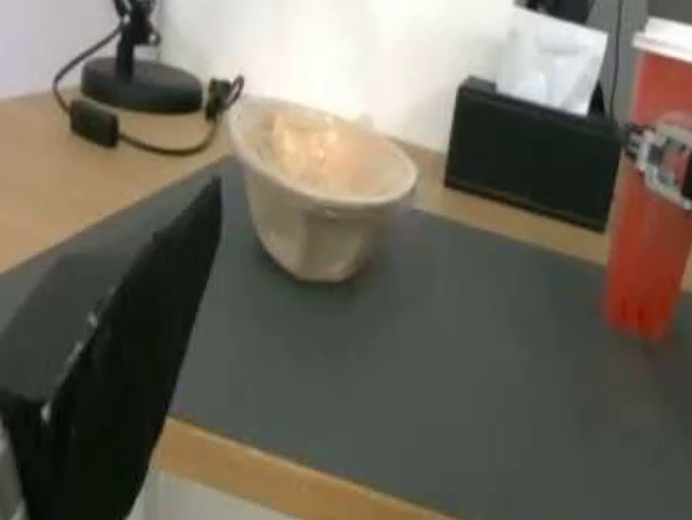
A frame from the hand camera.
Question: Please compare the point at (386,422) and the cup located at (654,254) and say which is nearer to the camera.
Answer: That would be the point at (386,422).

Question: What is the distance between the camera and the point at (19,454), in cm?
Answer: That's 8.6 cm.

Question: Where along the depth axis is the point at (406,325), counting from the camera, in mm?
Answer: Depth: 470 mm.

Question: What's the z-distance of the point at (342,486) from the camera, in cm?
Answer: 33.2 cm from the camera.

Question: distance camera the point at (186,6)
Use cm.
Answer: Somewhere near 99.8 cm.

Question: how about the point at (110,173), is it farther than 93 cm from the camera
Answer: No.

